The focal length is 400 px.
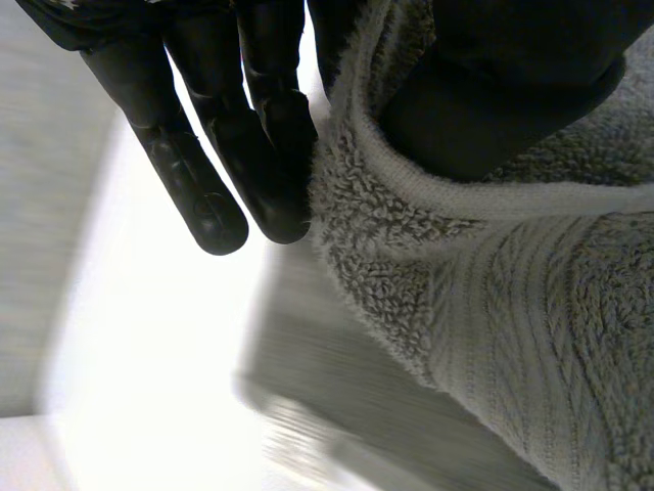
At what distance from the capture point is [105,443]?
418 mm

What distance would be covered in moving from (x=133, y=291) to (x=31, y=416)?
0.292 metres

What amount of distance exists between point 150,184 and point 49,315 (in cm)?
27.3

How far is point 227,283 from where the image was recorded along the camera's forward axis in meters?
0.329

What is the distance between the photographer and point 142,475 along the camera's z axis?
36.1 cm

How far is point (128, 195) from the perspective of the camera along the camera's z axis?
0.496 m

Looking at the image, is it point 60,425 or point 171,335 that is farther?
point 60,425

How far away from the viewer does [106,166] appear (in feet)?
1.864

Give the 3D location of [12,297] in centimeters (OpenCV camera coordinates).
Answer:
(-41.7, 6.4, 52.6)

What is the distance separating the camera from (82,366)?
0.495 meters

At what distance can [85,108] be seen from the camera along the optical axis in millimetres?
536

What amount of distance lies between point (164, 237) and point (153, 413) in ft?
0.556

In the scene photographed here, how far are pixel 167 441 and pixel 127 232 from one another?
247 mm

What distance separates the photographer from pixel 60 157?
0.528 metres

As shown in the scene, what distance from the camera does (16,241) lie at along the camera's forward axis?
1.689ft

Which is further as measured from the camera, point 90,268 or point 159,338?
point 90,268

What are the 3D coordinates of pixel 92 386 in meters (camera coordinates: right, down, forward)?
(-0.276, 0.161, 0.466)

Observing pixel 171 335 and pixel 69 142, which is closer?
pixel 171 335

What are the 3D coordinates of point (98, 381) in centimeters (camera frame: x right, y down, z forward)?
(-26.3, 15.2, 45.6)

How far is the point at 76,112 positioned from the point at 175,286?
326 mm

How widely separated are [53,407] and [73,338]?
0.098 m
